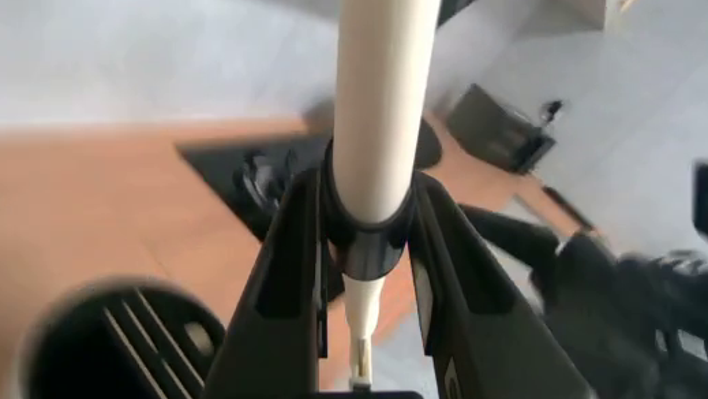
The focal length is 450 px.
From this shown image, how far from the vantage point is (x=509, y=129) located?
59.56 inches

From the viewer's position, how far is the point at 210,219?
0.726m

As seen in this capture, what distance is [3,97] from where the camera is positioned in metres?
0.589

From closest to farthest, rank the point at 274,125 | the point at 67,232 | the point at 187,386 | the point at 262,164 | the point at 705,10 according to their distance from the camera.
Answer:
1. the point at 187,386
2. the point at 67,232
3. the point at 262,164
4. the point at 274,125
5. the point at 705,10

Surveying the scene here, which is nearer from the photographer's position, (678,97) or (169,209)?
(169,209)

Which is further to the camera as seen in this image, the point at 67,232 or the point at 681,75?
the point at 681,75

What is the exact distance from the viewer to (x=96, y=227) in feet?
1.889

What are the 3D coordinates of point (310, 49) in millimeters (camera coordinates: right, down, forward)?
(-107, -356, 1052)

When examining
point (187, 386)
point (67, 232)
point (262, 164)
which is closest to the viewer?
point (187, 386)

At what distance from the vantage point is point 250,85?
3.258 ft

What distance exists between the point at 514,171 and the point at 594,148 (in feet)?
0.899

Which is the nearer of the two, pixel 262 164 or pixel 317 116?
pixel 262 164

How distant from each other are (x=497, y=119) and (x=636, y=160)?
0.486 metres

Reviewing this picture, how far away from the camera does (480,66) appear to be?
167.6 centimetres

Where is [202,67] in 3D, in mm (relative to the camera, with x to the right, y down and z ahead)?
(-298, -257, 850)

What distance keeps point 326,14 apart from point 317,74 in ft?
0.603

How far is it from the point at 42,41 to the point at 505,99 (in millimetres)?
1513

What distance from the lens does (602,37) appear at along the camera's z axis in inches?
60.02

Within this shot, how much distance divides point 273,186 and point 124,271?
14.30 inches

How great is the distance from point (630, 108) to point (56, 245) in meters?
1.669

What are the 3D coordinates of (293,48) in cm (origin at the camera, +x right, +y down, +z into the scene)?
(-14.0, -34.4, 100.5)

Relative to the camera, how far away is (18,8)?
52.2 centimetres

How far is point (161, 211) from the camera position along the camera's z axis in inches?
26.45
